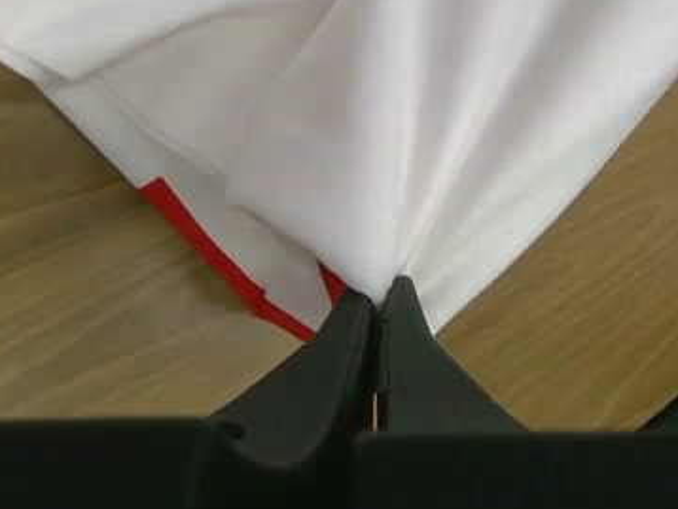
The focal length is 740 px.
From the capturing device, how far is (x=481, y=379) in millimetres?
343

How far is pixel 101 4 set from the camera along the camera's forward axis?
23.7 cm

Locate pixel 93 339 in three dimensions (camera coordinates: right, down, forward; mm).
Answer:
(-80, 28, 256)

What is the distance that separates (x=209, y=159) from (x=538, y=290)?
0.175 metres

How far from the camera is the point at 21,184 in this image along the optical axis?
9.39 inches

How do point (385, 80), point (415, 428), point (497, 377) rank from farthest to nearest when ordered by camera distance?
1. point (497, 377)
2. point (385, 80)
3. point (415, 428)

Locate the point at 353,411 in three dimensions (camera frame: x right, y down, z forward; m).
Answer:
(0.002, 0.017, 0.084)

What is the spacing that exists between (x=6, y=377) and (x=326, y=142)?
0.159 m

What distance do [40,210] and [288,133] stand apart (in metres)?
0.128

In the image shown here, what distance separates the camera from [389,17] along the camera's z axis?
13.9 centimetres

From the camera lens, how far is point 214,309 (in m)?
0.275

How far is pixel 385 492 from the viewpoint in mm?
32

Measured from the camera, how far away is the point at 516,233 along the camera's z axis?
5.59 inches

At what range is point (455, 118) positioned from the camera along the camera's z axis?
13.7 cm

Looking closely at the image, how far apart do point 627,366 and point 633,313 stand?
2.9 cm

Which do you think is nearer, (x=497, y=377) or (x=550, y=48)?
(x=550, y=48)

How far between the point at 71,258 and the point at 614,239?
0.261m

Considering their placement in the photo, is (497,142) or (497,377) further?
(497,377)

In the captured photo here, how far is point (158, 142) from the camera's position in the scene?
0.838 ft

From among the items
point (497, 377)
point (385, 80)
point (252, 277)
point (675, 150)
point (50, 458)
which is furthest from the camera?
point (675, 150)

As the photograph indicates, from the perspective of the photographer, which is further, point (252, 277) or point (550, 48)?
point (252, 277)

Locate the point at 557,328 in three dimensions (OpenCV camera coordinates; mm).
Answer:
(109, 37, 363)

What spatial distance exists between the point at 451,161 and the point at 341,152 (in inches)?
0.81
